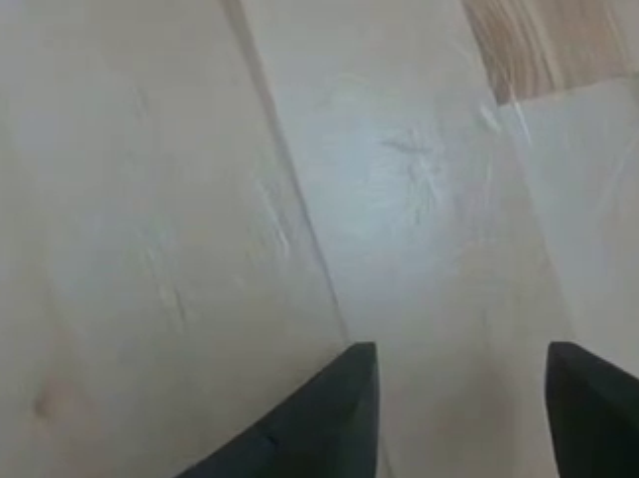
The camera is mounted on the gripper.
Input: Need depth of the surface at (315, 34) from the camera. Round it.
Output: Depth: 12 centimeters.
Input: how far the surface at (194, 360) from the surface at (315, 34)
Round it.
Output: It's about 6 centimeters.
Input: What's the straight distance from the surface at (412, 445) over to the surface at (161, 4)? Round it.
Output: 9 centimeters
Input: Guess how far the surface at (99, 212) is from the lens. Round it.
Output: The surface at (99, 212) sits about 11 centimeters away.
